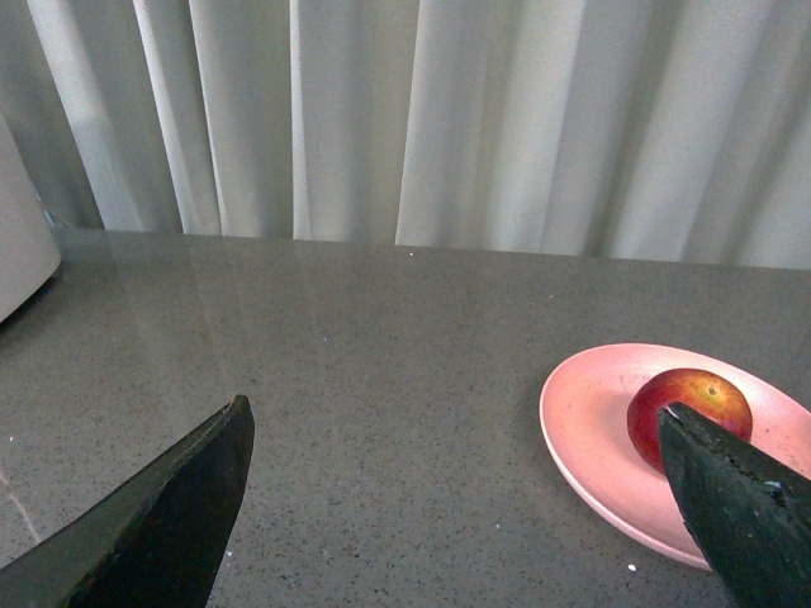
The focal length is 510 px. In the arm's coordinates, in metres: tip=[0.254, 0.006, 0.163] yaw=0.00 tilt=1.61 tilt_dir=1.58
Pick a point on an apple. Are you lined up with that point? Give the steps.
Apple: at (691, 392)
Going straight down, the gripper lands: below the image
Offset right in the image ≈ 0.198 m
Offset up in the image ≈ 0.210 m
Image right, in the arm's axes = (cos(yaw), sin(yaw)) = (cos(0.00), sin(0.00)) = (1.000, 0.000)
Image up, in the arm's axes = (-sin(yaw), cos(yaw)) = (0.000, 1.000)
Move = offset right × image right + offset up × image up = 0.198 × (1.000, 0.000) + 0.210 × (0.000, 1.000) = (0.198, 0.210) m
Target = tip + move = (0.254, 0.006) + (0.198, 0.210) = (0.452, 0.216) m
Length of the move = √(0.198² + 0.210²) = 0.289 m
Lined up (within 0.02 m)? 0.289 ≥ 0.02, so no
